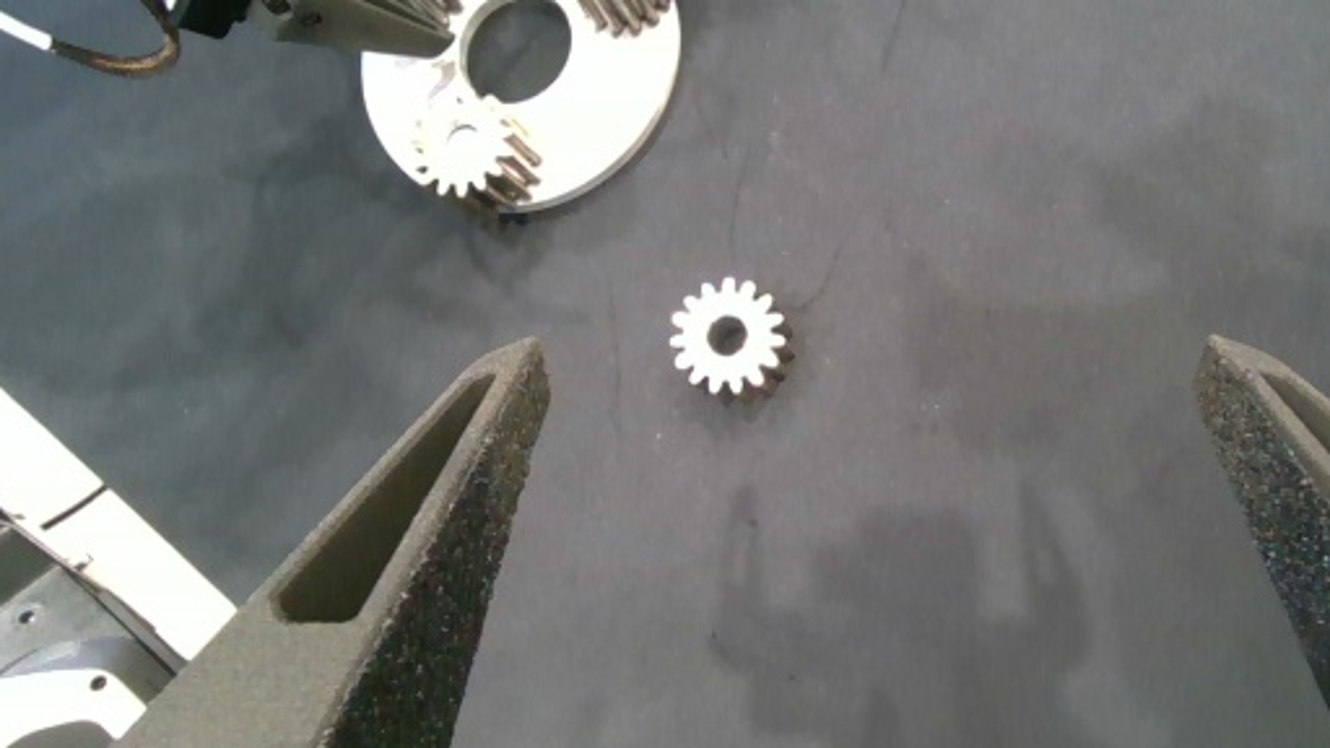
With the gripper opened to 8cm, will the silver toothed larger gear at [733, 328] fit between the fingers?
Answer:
yep
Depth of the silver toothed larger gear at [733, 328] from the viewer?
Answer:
30.7cm
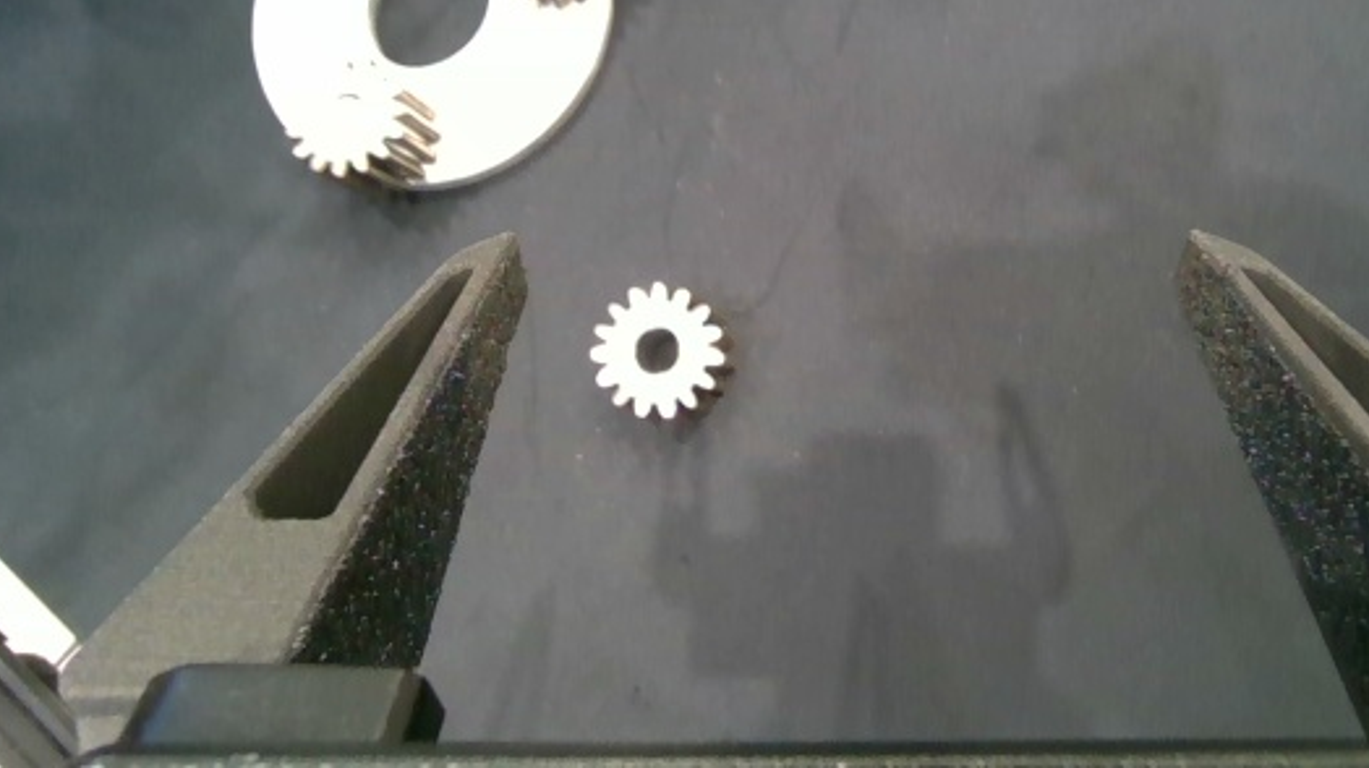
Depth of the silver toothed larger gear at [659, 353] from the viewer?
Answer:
27.4cm
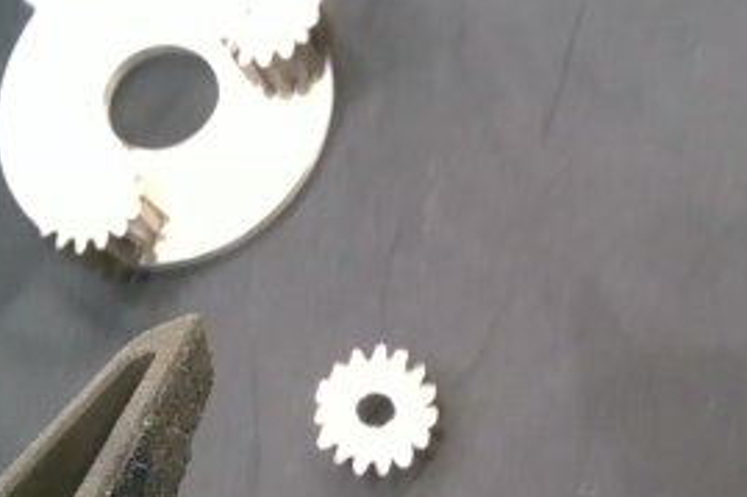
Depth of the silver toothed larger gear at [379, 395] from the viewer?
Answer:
30.8cm
